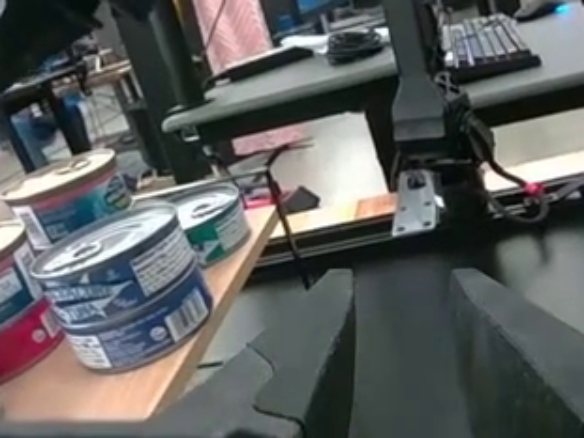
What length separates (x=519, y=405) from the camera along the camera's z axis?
0.07 metres

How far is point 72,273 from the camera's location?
1.067 ft

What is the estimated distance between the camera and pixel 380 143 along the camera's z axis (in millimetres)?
985

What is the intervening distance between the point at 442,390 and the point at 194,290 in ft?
0.72

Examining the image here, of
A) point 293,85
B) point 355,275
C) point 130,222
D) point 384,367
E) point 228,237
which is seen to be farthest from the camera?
point 293,85

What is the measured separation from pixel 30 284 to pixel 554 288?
16.33 inches

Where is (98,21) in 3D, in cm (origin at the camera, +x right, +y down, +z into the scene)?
(-10.3, -10.6, 33.2)

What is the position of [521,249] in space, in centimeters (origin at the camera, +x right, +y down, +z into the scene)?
(23.2, 3.0, 59.7)

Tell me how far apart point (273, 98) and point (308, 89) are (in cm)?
6.3

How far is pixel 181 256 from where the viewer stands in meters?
0.35

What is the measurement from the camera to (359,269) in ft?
2.20

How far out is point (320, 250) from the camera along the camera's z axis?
2.383 feet

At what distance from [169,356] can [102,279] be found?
57 mm

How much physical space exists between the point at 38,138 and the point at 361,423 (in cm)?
430.6

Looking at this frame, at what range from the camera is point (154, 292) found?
0.34 meters

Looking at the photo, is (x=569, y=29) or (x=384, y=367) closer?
(x=384, y=367)

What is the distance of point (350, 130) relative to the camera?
148.29 inches

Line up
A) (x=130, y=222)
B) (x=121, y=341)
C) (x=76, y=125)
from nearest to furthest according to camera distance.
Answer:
1. (x=121, y=341)
2. (x=130, y=222)
3. (x=76, y=125)

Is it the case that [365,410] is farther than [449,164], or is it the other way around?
[449,164]

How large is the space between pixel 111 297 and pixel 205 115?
0.75 metres

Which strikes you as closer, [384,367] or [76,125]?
[384,367]

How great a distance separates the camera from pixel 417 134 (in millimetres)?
615

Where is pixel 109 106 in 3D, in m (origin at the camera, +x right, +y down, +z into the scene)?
(-1.344, -0.844, 4.630)
